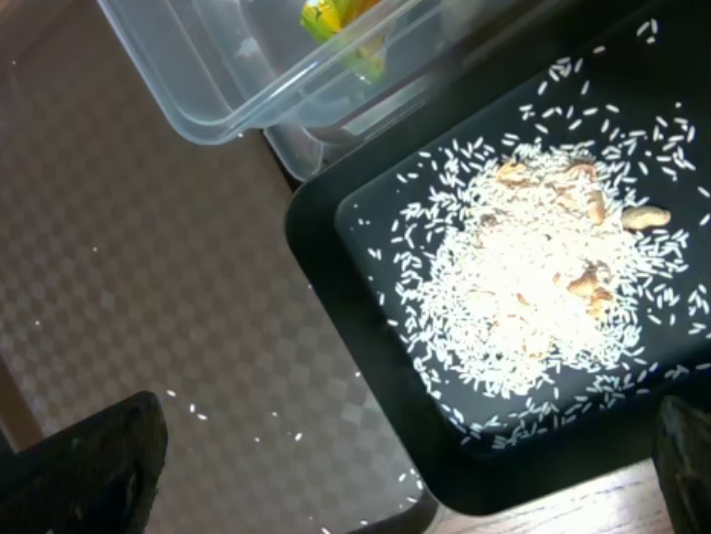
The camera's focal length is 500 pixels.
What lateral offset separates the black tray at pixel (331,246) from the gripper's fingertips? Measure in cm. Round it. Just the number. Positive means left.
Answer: 4
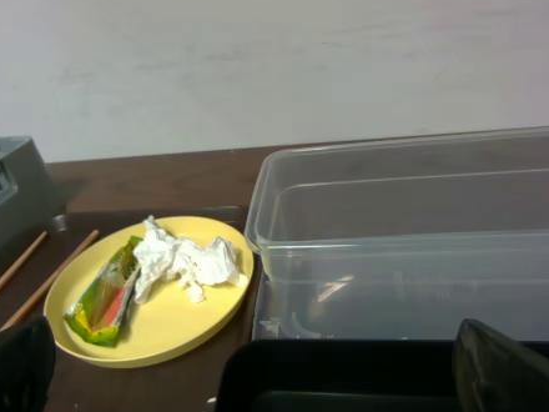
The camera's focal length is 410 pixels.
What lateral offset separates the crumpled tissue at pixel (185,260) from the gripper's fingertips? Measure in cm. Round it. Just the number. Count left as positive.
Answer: 6
